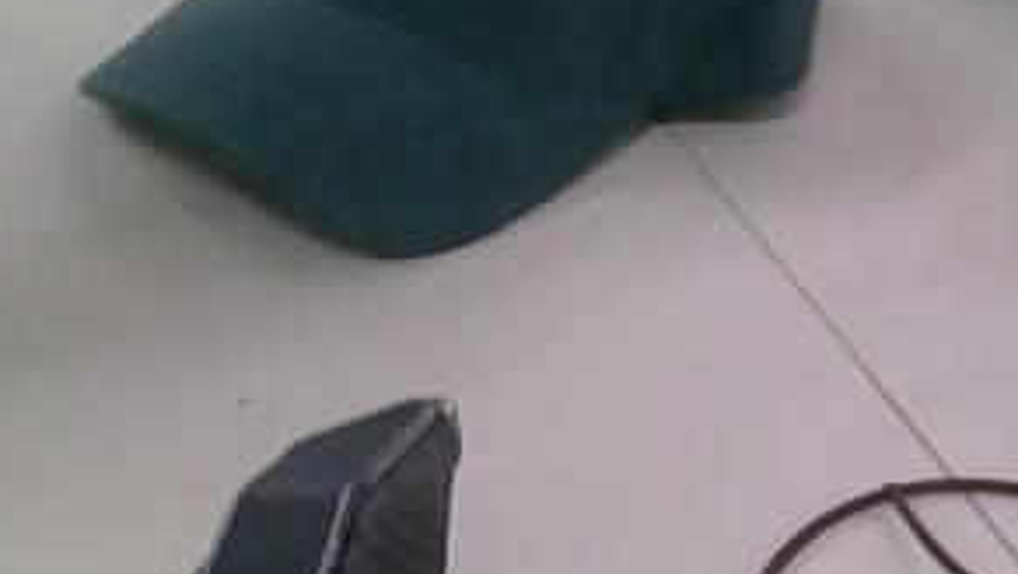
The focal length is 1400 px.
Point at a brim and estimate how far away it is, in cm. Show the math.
Pixel: (397, 145)
Edges: (153, 25), (542, 201)
Apparent span = √((542 - 153)² + (201 - 25)²) = 427 px
Actual span ≈ 14.0 cm
Distance = focal length · actual span / apparent span = 1400 · 14.0 / 427 = 45.9 cm
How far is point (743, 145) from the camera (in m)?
0.507
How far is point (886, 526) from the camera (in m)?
0.379
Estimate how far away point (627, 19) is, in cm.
47.5
